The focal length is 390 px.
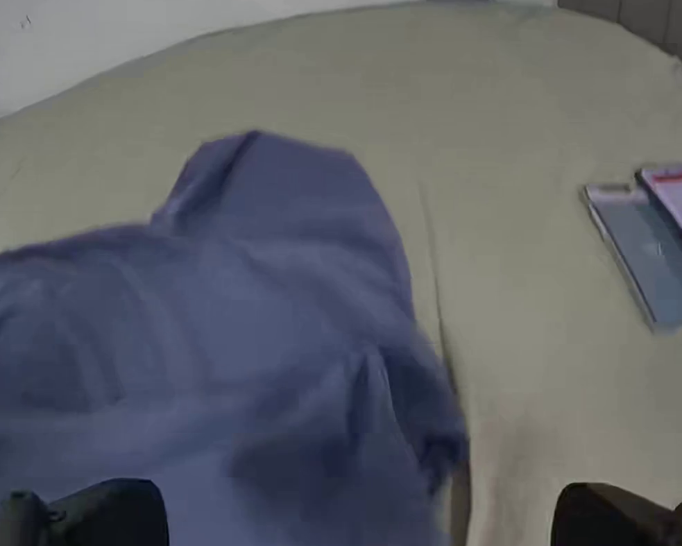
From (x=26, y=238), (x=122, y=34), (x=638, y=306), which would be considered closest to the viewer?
(x=638, y=306)

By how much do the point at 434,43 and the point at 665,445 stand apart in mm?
609

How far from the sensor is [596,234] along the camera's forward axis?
253 mm

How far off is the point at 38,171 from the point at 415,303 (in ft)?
1.995

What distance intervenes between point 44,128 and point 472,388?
0.943m

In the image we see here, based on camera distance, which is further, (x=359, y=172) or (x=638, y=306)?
(x=359, y=172)

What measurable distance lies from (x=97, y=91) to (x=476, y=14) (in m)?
0.861

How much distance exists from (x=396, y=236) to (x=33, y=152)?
0.703 m

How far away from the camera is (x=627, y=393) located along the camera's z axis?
17.8 centimetres

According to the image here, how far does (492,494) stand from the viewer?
161 mm

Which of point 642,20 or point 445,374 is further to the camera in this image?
point 642,20

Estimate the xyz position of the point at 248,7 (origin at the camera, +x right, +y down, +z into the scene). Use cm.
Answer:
(-25.4, -70.6, 88.6)

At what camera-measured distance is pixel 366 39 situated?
23.94 inches

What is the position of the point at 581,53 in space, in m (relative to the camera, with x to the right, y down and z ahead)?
(0.360, -0.346, 0.474)

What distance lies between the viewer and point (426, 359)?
0.683 ft

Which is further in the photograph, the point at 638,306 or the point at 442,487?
the point at 638,306

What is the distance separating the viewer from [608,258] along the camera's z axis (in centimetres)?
23.8

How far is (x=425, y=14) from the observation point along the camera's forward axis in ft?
2.346

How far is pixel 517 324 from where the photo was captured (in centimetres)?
21.9

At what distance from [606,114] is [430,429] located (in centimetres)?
39.5

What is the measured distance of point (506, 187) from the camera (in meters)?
0.295

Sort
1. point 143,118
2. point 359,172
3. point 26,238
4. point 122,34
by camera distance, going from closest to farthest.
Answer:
point 359,172
point 26,238
point 143,118
point 122,34

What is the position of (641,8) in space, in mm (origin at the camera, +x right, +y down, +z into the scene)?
(543, -510, 482)
